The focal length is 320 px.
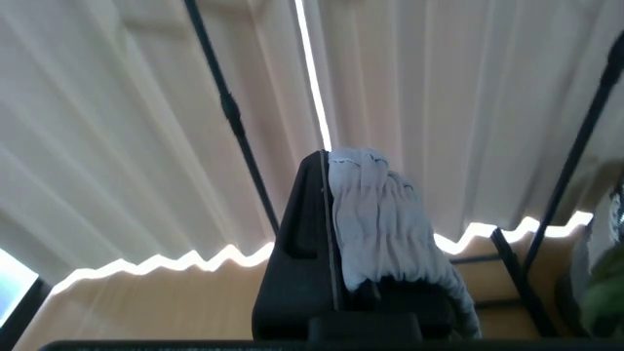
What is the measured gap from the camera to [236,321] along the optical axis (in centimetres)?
119.6

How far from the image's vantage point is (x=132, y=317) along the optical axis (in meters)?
1.30

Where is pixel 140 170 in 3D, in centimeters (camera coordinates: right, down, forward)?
(-55.8, -1.5, 103.8)

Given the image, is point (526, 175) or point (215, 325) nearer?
point (526, 175)

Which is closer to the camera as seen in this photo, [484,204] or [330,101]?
[330,101]

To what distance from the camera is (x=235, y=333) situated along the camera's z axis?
1.16 meters

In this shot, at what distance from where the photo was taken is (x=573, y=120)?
0.88m

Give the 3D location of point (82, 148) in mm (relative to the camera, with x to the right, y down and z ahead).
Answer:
(-721, -82, 994)

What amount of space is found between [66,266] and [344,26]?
1.62 meters

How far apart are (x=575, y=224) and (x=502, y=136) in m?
0.51

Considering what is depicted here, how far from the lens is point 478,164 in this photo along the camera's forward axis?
1003mm

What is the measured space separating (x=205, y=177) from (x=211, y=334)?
1.982 feet

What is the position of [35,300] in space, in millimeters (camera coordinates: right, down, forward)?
(-1237, 565, 1414)

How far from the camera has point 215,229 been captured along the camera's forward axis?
1.27 m

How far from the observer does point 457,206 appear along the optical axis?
3.601 feet

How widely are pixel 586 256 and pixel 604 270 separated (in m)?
0.25

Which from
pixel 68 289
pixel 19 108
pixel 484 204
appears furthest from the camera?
pixel 68 289

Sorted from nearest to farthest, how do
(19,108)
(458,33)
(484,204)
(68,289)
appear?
(458,33)
(19,108)
(484,204)
(68,289)

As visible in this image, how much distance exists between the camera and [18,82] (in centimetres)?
84.4

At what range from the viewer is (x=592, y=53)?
2.470ft

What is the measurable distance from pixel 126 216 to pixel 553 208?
55.51 inches

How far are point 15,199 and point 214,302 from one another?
32.66 inches

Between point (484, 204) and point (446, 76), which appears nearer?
point (446, 76)
